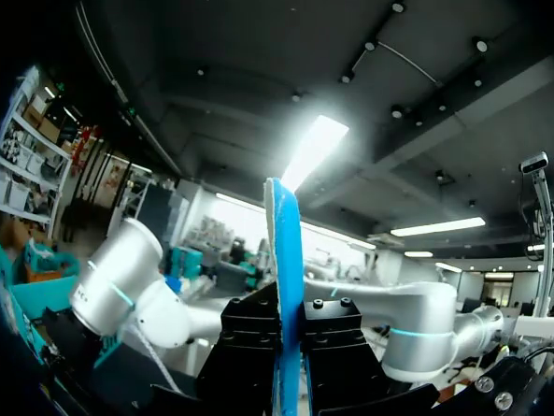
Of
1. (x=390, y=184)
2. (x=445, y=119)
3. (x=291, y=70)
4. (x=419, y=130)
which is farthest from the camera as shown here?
(x=390, y=184)

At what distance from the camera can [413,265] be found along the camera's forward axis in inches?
189.68

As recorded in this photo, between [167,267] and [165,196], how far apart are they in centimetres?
70.5

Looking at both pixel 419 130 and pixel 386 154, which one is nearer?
pixel 419 130

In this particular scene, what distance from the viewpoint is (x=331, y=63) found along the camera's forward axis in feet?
5.436

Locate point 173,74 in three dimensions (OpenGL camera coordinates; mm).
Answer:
(-1786, 2237, -2419)

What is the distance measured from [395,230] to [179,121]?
5.493 m

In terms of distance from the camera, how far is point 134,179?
379.7 centimetres

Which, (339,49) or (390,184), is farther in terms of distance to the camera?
(390,184)

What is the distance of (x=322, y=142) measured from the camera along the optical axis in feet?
6.586

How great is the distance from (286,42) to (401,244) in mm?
5254

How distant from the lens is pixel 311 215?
16.794ft

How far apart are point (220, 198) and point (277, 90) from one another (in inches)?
158.50

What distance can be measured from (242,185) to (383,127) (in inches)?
159.27

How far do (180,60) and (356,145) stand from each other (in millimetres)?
3035

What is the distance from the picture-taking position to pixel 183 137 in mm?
4222

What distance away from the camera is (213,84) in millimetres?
2522

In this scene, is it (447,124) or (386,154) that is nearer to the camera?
(447,124)

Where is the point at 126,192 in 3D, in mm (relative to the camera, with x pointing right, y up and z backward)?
(-3457, 378, -3552)

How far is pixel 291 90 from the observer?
224.6 centimetres

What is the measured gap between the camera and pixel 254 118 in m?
2.914

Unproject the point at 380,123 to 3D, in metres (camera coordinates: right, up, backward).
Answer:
(1.311, 1.094, -2.122)

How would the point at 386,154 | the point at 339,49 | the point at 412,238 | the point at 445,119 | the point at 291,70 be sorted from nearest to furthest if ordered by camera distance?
the point at 445,119, the point at 339,49, the point at 291,70, the point at 386,154, the point at 412,238
